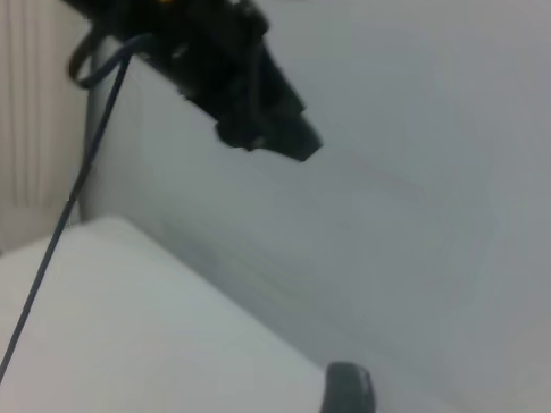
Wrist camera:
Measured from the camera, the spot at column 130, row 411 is 894 mm away.
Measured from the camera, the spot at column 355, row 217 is 965 mm away.
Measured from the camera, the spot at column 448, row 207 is 857 mm away.
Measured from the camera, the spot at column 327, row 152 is 956 mm away.
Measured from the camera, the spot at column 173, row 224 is 1263 mm away.
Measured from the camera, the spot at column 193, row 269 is 1267 mm away.
